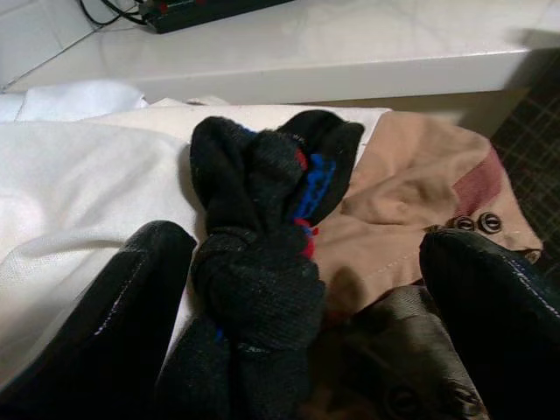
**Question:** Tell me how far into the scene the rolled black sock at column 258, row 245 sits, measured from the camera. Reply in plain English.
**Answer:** The rolled black sock at column 258, row 245 appears at a camera distance of 10.5 centimetres.

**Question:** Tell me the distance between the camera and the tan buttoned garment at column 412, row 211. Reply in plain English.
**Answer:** The tan buttoned garment at column 412, row 211 has a depth from the camera of 17.5 centimetres.

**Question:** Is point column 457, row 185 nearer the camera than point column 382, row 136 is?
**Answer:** Yes.

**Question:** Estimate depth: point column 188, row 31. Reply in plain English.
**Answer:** Point column 188, row 31 appears at a camera distance of 46.1 centimetres.

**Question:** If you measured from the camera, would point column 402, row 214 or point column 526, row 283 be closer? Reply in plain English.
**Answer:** Checking point column 402, row 214 against point column 526, row 283, the one with less depth is point column 526, row 283.

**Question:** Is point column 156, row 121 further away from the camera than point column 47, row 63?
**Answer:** No.

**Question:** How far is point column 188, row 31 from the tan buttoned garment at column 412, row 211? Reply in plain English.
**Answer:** The Euclidean distance from point column 188, row 31 to the tan buttoned garment at column 412, row 211 measures 41.1 centimetres.

